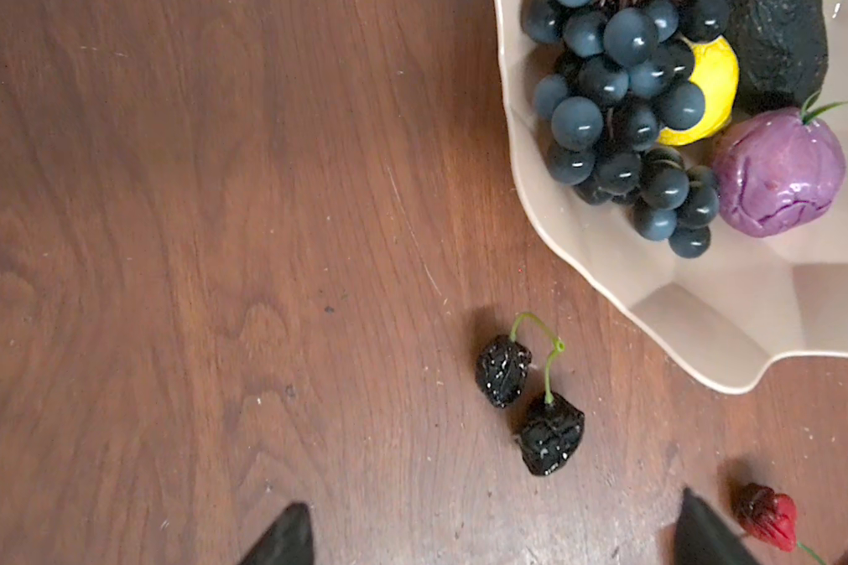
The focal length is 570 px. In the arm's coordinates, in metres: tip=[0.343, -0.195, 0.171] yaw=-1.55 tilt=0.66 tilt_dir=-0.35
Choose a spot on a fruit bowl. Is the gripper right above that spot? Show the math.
Fruit bowl: pixel (796, 309)
Spot straight below the gripper: (394, 383)
Error right in the picture ≈ 0.175 m
Error up in the picture ≈ 0.027 m
Picture right, in the arm's axes = (cos(yaw), sin(yaw)) = (cos(-1.55), sin(-1.55)) = (0.021, -1.000)
Picture up, in the arm's axes = (-sin(yaw), cos(yaw)) = (1.000, 0.021)
Move = error right × picture right + error up × picture up = 0.175 × (0.021, -1.000) + 0.027 × (1.000, 0.021) = (0.031, -0.174) m
New position = tip + move = (0.343, -0.195) + (0.031, -0.174) = (0.374, -0.369) m
Length of the move = √(0.031² + (-0.174)²) = 0.177 m
Lined up (within 0.02 m)? 0.177 ≥ 0.02, so no
